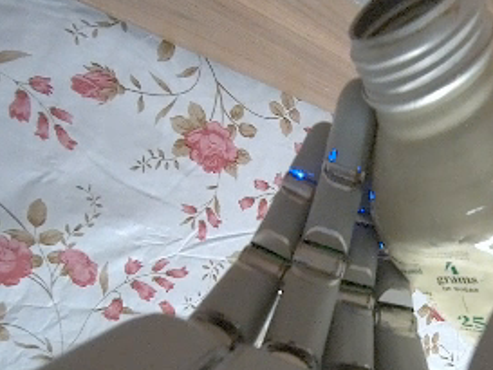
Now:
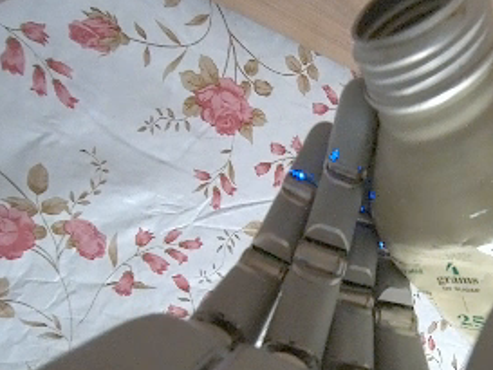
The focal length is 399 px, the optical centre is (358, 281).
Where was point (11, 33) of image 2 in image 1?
[20, 86]
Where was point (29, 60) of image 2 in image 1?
[35, 108]
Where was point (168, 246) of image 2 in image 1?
[156, 274]
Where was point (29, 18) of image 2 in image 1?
[36, 73]
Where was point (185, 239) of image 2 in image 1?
[171, 268]
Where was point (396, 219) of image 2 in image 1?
moved
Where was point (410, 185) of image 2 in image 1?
moved
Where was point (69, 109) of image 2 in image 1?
[68, 150]
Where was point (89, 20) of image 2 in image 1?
[90, 74]
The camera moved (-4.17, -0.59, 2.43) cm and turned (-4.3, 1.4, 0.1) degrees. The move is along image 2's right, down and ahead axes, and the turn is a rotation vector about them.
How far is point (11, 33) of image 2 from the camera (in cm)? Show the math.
Same point in image 1: (20, 86)
Lens distortion: small, but non-square pixels can throw off triangulation
Depth ≈ 35.3 cm
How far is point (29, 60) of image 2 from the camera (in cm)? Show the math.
Same point in image 1: (35, 108)
Lens distortion: small, but non-square pixels can throw off triangulation
Depth ≈ 36.3 cm
